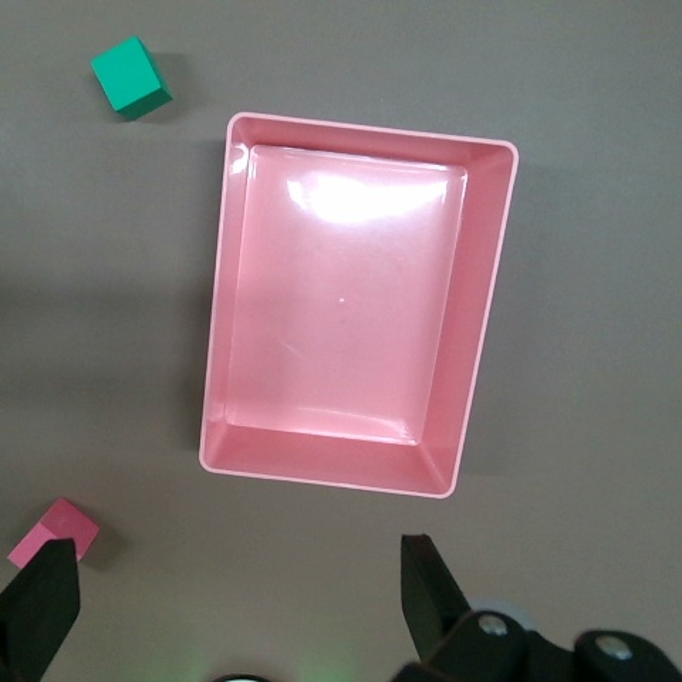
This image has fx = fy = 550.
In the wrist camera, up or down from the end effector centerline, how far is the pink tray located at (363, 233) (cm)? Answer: In the tool frame, the up-or-down offset from the tool line to the pink tray is 12.5 centimeters up.
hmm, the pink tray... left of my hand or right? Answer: To line up with the pink tray, the gripper must shift right.
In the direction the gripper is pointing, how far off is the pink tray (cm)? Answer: Along the tool axis, the pink tray sits beyond the tool tip by 41.4 centimeters.
